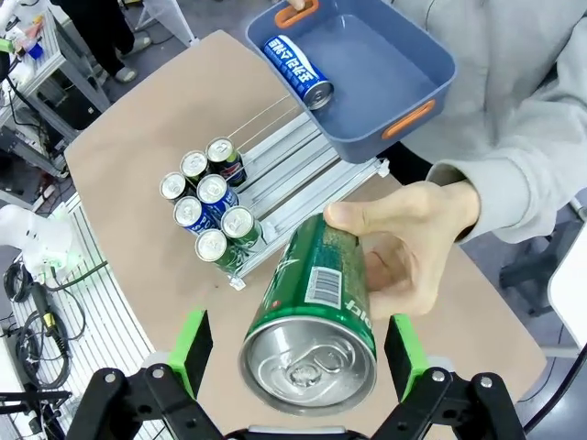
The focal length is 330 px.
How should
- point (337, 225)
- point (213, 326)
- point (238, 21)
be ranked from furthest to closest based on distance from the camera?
point (238, 21), point (213, 326), point (337, 225)

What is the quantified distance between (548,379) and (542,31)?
166.4 cm

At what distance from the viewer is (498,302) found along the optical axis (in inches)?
21.27

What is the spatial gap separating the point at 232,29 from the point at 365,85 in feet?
6.650

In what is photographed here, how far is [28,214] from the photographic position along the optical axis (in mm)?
686

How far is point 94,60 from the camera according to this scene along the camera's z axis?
82.00 inches

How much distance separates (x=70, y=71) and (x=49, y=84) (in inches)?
23.98

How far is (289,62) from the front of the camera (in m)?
0.434

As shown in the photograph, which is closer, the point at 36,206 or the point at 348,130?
the point at 348,130

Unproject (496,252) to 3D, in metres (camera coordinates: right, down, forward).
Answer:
(1.015, 0.118, 1.425)

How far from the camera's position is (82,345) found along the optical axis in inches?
29.71

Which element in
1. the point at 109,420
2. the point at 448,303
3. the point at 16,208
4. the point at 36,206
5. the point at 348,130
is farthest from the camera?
the point at 36,206

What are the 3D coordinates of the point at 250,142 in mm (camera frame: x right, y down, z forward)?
(-92, -189, 702)

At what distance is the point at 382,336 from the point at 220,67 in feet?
2.452

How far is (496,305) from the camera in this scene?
53.9 cm

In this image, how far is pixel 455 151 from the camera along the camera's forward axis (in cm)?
57.4

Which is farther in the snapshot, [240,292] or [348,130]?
[240,292]

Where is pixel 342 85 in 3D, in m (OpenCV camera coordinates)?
(0.074, -0.213, 0.456)

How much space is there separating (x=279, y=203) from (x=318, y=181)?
9.0 cm

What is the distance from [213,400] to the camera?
1.839 ft

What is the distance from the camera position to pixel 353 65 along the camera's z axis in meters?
0.460

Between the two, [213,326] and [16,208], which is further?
[16,208]

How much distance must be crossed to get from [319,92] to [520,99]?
0.309 metres
